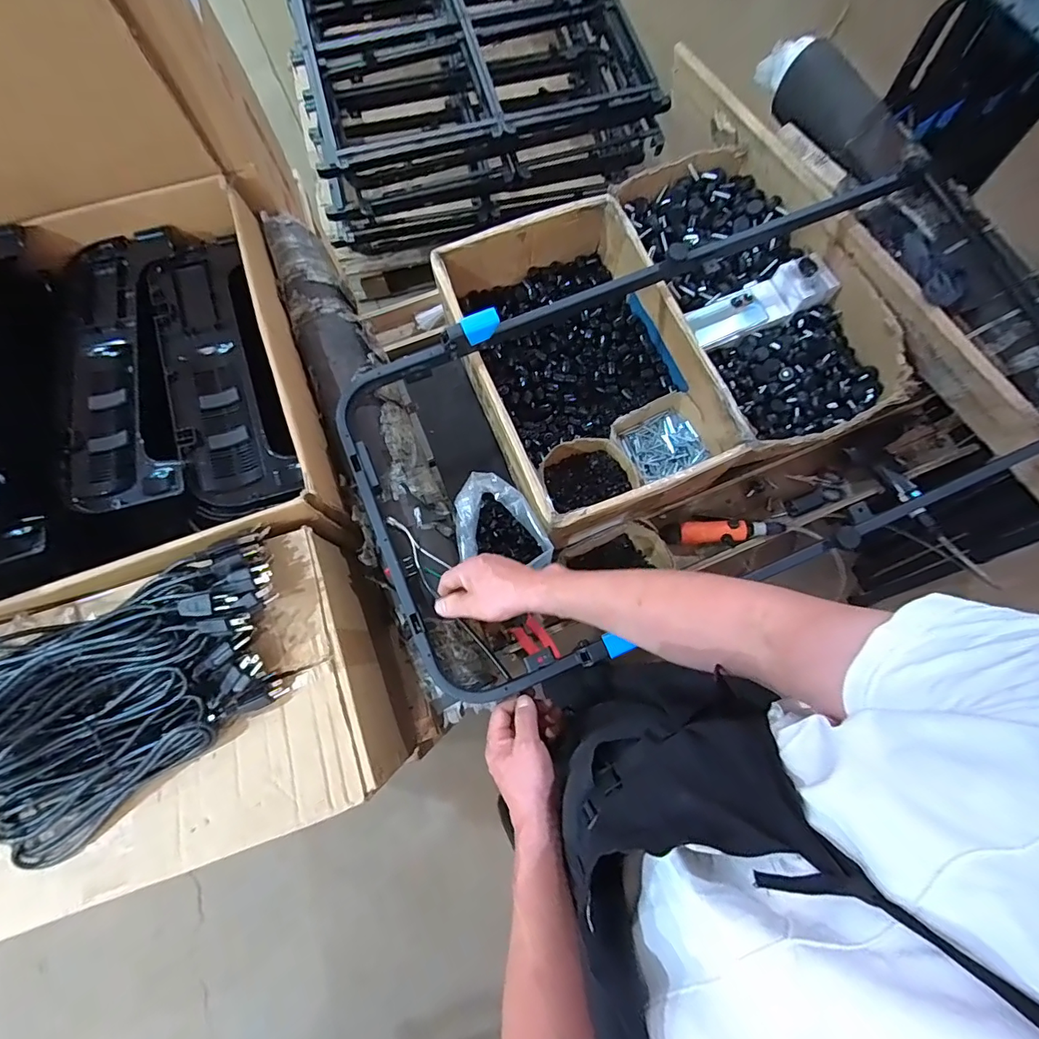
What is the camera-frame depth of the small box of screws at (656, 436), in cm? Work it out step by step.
Edges: (627, 459), (693, 422)
Physical span across the view ≈ 13.4 cm
Span in pixels = √((693 - 627)² + (459 - 422)²) = 76 px
Focal length ≈ 480 px
Depth = focal length · physical span / span in pixels = 480 · 13.4 / 76 = 84.6 cm
